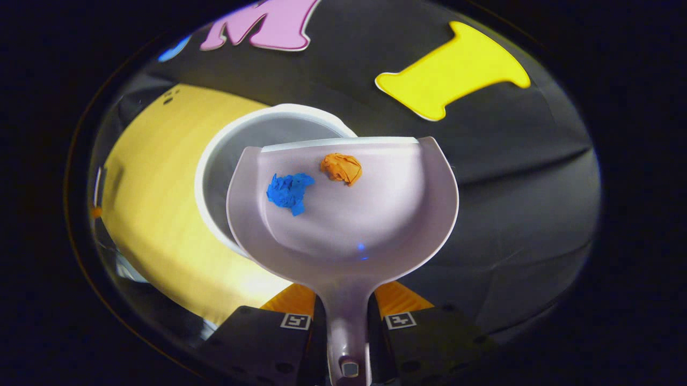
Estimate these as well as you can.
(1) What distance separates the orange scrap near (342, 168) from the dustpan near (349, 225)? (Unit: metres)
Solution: 0.058 m.
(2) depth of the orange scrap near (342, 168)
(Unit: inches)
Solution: 5.9 in.
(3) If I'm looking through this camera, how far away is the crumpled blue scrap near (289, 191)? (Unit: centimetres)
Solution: 15.1 cm.
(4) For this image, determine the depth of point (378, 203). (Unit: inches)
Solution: 6.0 in.
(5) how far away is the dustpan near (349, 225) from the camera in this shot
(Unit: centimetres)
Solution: 15.0 cm.
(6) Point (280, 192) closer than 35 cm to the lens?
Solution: Yes.
